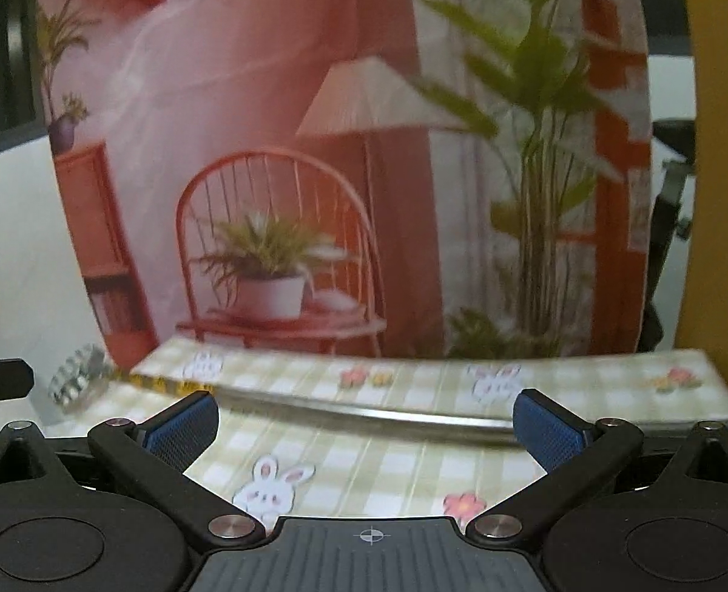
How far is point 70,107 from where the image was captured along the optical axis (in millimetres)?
771

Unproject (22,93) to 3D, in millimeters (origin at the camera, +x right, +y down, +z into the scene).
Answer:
(-2255, -1316, 2125)

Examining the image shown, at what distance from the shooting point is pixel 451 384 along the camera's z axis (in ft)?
1.913

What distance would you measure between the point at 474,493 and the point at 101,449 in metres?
0.403

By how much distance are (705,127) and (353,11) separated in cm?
55.0

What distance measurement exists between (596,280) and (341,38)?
1.932 ft

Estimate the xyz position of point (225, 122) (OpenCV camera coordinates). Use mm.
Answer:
(-246, -306, 739)

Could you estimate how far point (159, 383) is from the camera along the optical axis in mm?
629

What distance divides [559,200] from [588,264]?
12.3 centimetres

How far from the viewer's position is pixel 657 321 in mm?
989

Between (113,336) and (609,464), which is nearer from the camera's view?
(609,464)

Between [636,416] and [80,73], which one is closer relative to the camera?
[636,416]

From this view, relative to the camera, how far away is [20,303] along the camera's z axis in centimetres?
119.4

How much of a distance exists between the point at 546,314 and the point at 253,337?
0.576m

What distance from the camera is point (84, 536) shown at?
48 millimetres

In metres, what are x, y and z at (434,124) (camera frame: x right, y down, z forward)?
(0.112, -0.271, 0.678)

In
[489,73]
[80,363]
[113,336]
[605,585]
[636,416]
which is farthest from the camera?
[113,336]

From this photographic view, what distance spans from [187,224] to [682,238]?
1.049 metres

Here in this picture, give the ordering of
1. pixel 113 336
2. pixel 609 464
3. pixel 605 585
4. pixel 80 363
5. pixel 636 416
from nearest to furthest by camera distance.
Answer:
pixel 605 585, pixel 609 464, pixel 636 416, pixel 80 363, pixel 113 336

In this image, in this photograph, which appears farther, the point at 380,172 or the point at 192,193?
the point at 192,193

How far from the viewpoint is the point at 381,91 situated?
670 millimetres

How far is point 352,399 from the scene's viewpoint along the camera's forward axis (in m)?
0.583

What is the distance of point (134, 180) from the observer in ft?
2.677
